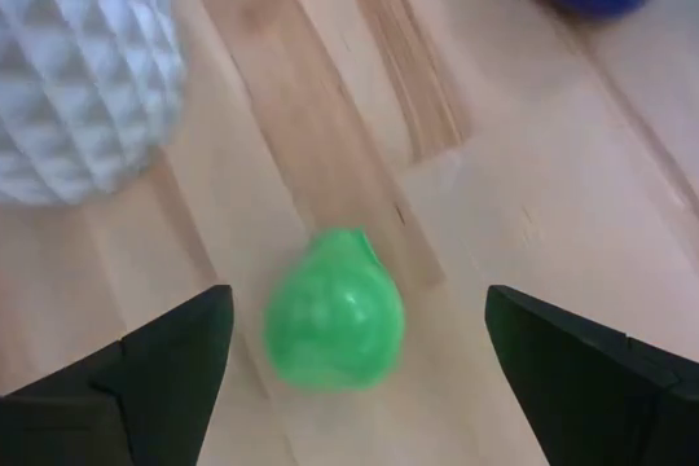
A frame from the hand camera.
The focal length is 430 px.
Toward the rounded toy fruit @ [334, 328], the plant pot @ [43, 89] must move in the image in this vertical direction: down.
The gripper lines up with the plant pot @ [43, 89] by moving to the left.
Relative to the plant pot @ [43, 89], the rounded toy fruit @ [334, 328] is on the right in the image.
